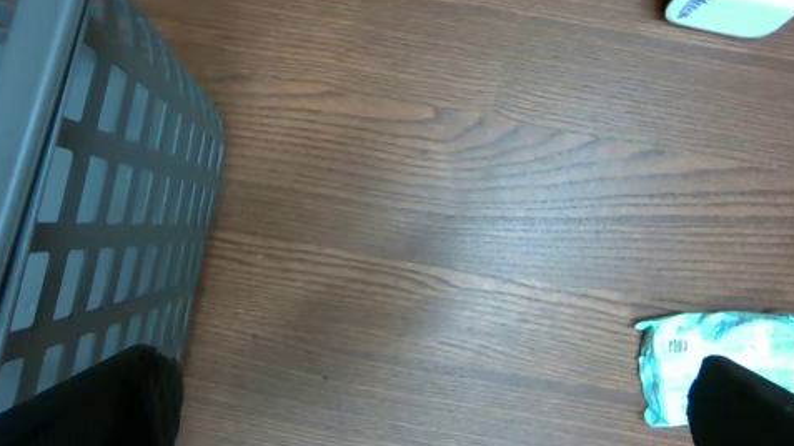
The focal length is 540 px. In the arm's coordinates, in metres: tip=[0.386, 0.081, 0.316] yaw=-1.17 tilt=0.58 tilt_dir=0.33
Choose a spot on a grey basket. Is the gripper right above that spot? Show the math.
Grey basket: pixel (119, 143)
Going straight down, the gripper lands at: (409, 281)
Error right in the image ≈ -0.120 m
Error up in the image ≈ 0.064 m
Image right, in the arm's axes = (cos(yaw), sin(yaw)) = (cos(-1.17), sin(-1.17)) = (0.390, -0.921)
Image up, in the arm's axes = (-sin(yaw), cos(yaw)) = (0.921, 0.390)
Move = error right · image right + error up · image up = -0.120 · (0.390, -0.921) + 0.064 · (0.921, 0.390) = (0.012, 0.135) m
New position = tip + move = (0.386, 0.081) + (0.012, 0.135) = (0.398, 0.216) m
Distance to move = √(0.012² + 0.135²) = 0.136 m
Lined up (within 0.02 m)? 0.136 ≥ 0.02, so no
